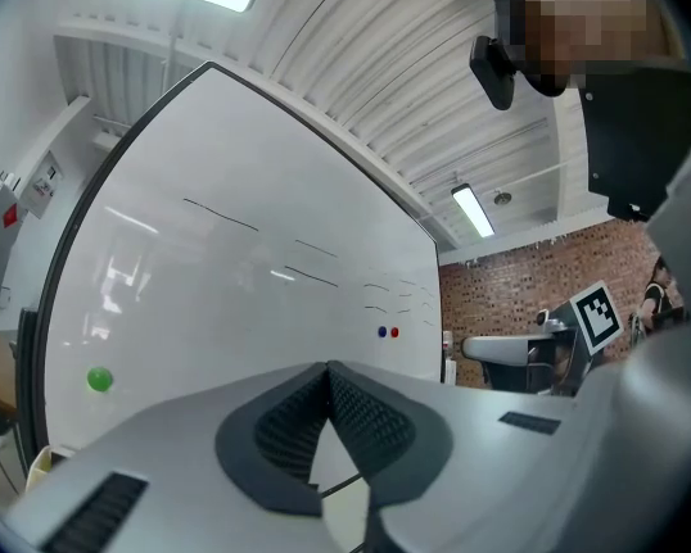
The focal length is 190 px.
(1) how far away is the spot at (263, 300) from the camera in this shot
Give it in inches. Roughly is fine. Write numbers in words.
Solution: twelve inches
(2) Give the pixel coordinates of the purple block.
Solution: no purple block visible
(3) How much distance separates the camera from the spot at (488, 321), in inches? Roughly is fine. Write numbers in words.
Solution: one hundred sixteen inches
